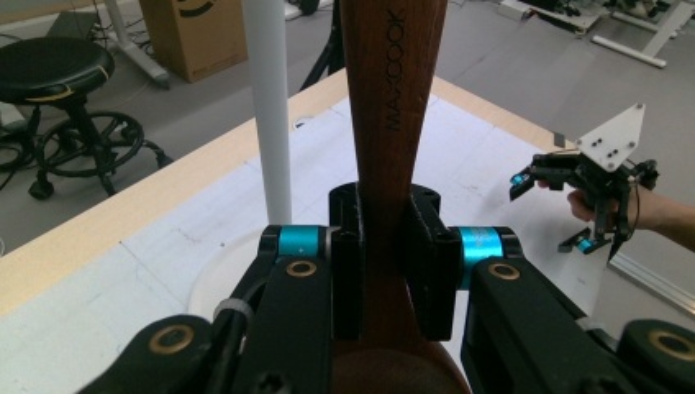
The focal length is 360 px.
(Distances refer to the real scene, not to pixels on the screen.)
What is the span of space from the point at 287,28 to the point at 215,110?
91.8 cm

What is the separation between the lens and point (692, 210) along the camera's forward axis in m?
0.441

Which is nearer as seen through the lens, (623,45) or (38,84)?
(38,84)

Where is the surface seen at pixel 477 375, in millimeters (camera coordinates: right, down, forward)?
(26, 36, 71)

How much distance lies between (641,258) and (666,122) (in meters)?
1.204

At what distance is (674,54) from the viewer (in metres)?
2.674

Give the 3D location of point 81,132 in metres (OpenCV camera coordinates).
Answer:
(-0.871, -0.212, 1.153)

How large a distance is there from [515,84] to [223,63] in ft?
5.396

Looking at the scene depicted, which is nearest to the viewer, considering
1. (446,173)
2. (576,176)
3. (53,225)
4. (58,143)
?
(576,176)

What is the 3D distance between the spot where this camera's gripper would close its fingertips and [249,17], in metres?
0.115

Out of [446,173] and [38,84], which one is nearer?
[446,173]

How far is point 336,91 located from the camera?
2.370ft

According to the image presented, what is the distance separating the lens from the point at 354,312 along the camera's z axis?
8.2 cm

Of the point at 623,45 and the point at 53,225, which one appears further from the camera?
the point at 623,45

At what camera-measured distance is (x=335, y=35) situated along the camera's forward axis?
1499 millimetres

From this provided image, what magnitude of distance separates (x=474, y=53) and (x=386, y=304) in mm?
2514

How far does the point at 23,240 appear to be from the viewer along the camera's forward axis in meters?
1.105

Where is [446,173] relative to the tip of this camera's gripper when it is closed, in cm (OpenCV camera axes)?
(15.3, -4.7, 47.1)

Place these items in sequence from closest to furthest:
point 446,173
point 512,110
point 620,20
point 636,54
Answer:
point 446,173 → point 512,110 → point 636,54 → point 620,20

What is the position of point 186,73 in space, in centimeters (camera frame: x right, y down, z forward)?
(-77.5, -59.4, 169.6)

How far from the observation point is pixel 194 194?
0.502 meters

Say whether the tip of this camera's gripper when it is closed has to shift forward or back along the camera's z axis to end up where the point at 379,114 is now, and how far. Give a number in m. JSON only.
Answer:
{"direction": "back", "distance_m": 0.037}

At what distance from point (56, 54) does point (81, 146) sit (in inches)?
12.39

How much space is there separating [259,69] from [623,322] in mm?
1461

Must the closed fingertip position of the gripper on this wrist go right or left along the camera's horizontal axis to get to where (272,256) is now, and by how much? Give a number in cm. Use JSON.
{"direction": "left", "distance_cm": 2.7}

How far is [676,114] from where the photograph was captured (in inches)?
82.86

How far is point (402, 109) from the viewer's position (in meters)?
0.076
